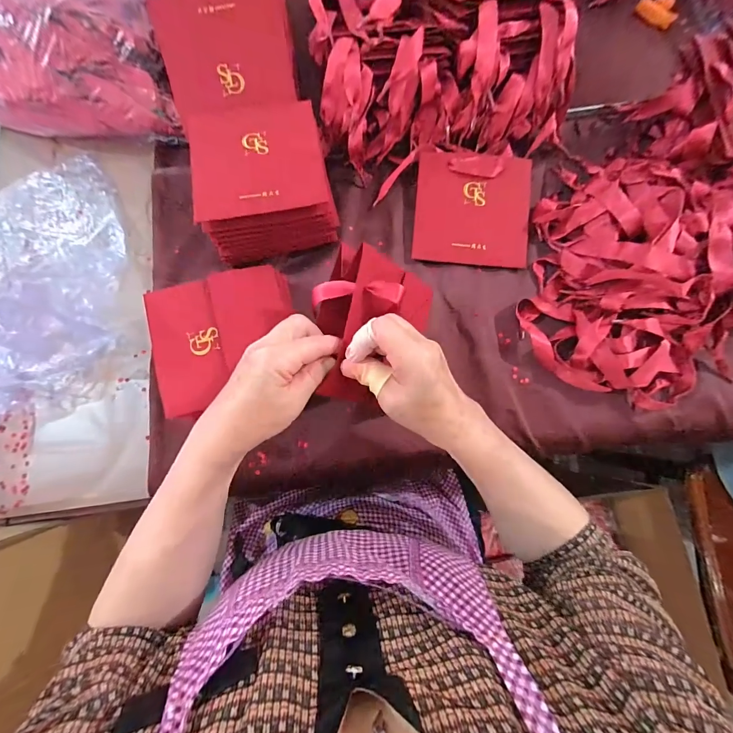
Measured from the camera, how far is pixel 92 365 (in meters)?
0.406

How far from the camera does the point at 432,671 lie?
20.0cm

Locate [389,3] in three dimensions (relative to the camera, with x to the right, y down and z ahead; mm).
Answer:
(26, -415, 401)

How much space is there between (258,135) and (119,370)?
1.023 ft

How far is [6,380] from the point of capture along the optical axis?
38.2 cm

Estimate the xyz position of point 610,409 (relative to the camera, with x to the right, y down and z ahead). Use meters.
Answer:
(0.279, 0.049, 0.401)

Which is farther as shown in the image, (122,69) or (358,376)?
(122,69)

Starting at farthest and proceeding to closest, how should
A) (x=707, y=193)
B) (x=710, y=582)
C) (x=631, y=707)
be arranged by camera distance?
(x=710, y=582)
(x=707, y=193)
(x=631, y=707)

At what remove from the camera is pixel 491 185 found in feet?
1.430

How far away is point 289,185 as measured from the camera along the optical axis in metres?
0.375

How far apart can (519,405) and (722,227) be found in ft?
0.912

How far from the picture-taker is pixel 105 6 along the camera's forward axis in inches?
15.84

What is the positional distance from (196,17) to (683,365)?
676 mm

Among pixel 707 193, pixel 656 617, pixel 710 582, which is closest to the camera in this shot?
pixel 656 617

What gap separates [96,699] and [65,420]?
0.965 feet

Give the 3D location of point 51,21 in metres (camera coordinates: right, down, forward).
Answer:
(-0.332, -0.364, 0.369)

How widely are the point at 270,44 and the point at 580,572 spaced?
0.619 metres

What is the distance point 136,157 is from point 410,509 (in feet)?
1.955

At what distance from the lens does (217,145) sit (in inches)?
15.13

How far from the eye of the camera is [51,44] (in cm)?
37.6

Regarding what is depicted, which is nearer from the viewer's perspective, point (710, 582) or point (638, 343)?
point (638, 343)

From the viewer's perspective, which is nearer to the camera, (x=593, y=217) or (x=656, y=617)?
(x=656, y=617)

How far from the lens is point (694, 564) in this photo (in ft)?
2.321
